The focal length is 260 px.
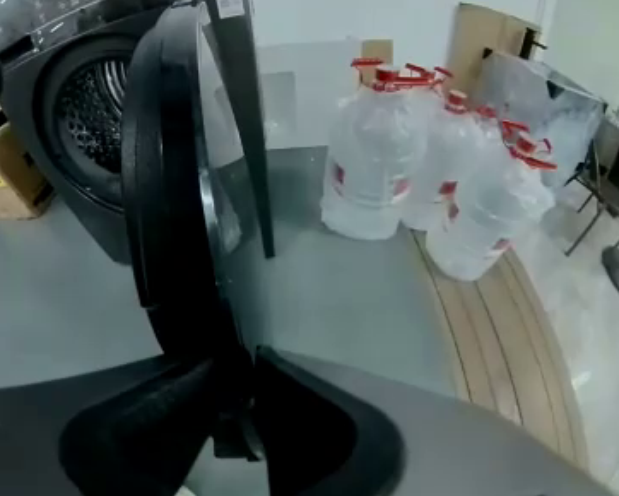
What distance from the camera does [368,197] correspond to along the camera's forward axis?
2.611ft

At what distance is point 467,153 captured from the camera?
2.616ft

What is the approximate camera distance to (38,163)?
40.3 centimetres

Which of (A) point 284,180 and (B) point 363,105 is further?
(A) point 284,180

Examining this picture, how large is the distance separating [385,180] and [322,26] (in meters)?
0.879

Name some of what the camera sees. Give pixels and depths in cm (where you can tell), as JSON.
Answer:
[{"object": "washing machine", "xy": [91, 48], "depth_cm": 26.3}, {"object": "door", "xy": [183, 183]}]

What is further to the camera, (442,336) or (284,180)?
(284,180)

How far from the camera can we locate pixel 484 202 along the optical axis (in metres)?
0.738

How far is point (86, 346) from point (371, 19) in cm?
180.6

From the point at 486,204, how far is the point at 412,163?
0.265 metres

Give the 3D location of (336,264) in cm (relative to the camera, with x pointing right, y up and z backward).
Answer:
(9.1, -5.6, -89.7)

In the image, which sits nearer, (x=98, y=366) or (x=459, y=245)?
(x=98, y=366)

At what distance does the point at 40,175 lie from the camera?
0.850 meters

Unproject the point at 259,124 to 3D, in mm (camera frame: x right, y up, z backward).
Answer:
(-92, 245, -465)

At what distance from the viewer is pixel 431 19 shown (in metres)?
1.004

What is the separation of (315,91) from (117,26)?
94.4 centimetres

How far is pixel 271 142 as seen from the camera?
48.25 inches

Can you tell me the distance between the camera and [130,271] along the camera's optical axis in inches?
31.39
